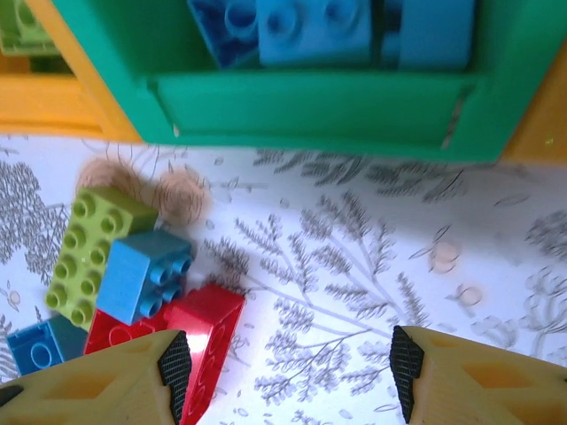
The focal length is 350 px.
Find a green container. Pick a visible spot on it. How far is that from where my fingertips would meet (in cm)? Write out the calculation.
Where the fingertips would meet: pixel (290, 343), depth: about 9.3 cm
Green container: pixel (310, 106), depth: about 10.4 cm
Ahead = object depth - fingertip depth = 10.4 - 9.3 = 1.1 cm
Right of the fingertips: about 0.6 cm
Down from the fingertips: about -6.7 cm
Straight-line distance = sqrt(ahead^2 + right^2 + down^2) = sqrt(1.1^2 + 0.6^2 + (-6.7)^2) = 6.8 cm
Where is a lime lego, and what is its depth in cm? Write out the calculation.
Location: (89, 252)
Edges: (52, 308), (126, 192)
Size in pixels = sqrt((126 - 52)^2 + (308 - 192)^2) = 138 px
True size: about 6.5 cm
Distance from the camera = focal length * true size / size in pixels = 350 * 6.5 / 138 = 16.5 cm
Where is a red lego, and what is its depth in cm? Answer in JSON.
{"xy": [208, 323], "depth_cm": 13.3}
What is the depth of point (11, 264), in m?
0.20
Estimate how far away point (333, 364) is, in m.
0.15
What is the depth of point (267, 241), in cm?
15.6
